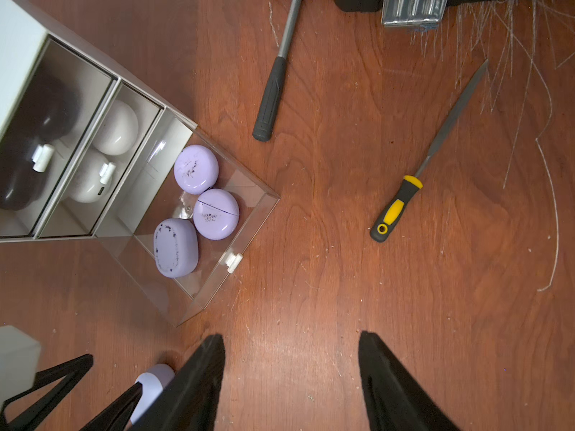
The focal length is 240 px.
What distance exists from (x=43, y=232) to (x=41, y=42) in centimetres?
14.6

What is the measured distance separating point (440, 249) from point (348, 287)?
87 mm

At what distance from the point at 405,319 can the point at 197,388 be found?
0.635 ft

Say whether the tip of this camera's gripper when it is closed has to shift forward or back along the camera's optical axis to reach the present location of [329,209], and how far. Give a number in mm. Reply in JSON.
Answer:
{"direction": "forward", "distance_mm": 142}

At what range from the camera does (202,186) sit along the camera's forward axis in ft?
0.85

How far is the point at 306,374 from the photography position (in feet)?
0.78

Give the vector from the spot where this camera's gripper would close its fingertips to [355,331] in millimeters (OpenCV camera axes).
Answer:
(61, 52, 130)

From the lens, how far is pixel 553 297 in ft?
0.61

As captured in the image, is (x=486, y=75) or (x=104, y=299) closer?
(x=486, y=75)

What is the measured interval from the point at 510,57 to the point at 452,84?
0.154ft

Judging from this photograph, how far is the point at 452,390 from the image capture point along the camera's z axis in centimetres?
20.2

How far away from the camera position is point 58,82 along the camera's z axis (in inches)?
6.84

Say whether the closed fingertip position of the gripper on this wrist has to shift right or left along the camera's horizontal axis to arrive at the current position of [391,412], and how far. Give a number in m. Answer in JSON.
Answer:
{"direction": "right", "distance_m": 0.023}

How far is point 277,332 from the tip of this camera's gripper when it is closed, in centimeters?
16.4

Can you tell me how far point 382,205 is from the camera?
0.733 ft

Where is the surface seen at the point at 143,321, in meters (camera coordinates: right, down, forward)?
(-0.170, 0.117, 0.293)

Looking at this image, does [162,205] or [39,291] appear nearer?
[162,205]

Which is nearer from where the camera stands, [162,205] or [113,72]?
[113,72]

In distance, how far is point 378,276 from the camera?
0.22 m

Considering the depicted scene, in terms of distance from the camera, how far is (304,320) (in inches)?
9.46

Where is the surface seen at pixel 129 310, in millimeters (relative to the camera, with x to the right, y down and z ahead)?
(-191, 107, 299)

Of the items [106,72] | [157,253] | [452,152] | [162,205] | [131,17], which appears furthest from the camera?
[131,17]

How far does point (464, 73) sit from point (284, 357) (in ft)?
0.98

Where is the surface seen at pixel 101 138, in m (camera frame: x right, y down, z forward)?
(-0.166, -0.064, 0.220)

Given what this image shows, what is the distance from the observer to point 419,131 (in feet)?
0.71

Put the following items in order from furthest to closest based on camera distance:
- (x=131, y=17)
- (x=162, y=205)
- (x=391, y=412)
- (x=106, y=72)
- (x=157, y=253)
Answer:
(x=131, y=17)
(x=162, y=205)
(x=157, y=253)
(x=106, y=72)
(x=391, y=412)

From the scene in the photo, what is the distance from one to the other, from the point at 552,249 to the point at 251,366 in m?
0.28
